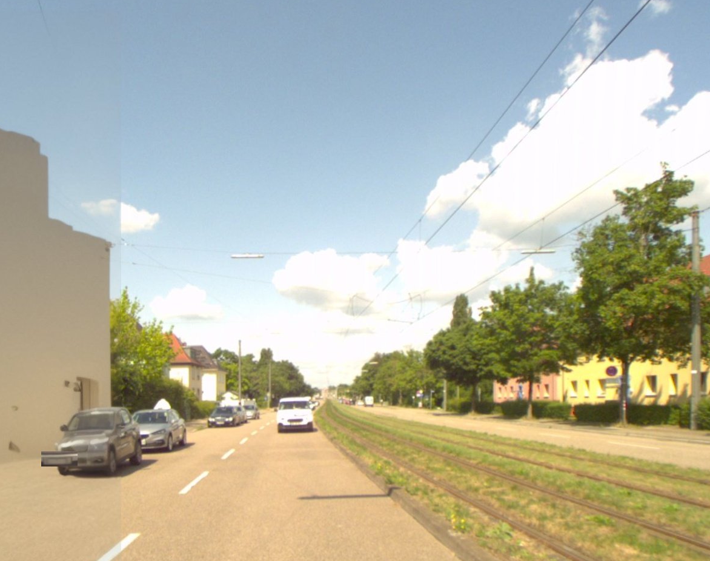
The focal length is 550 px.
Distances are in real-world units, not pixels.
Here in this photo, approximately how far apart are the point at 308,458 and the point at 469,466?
4.76m

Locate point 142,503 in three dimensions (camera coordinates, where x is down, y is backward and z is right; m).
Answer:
(3.74, -8.50, -3.65)

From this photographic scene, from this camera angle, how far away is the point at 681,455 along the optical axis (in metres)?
18.8

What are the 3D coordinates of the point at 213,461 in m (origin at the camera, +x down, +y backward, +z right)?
(5.08, -14.65, -4.06)

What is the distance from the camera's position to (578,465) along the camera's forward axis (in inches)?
545

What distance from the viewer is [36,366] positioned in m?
26.5

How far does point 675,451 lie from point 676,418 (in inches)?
486

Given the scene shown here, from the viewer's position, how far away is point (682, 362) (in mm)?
31026

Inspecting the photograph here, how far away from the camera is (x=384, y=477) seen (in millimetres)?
10982

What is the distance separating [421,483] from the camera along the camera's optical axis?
1072cm

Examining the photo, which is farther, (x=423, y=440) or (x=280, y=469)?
(x=423, y=440)

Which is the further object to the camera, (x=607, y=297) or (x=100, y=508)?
(x=607, y=297)

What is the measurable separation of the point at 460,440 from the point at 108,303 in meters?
18.7

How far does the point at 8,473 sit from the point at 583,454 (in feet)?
55.1

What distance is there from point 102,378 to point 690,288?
31.1 metres

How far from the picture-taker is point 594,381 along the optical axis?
47.0 m

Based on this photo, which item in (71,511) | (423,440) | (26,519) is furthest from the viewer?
(423,440)

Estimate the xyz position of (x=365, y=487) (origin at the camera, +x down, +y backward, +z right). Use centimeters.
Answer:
(401, -1033, 19)

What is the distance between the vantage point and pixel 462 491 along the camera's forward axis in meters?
9.72

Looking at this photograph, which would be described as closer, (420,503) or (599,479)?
(420,503)

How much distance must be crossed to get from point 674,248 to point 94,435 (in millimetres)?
28955

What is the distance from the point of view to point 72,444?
1021 cm

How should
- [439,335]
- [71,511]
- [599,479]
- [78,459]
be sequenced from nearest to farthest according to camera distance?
[71,511], [78,459], [599,479], [439,335]
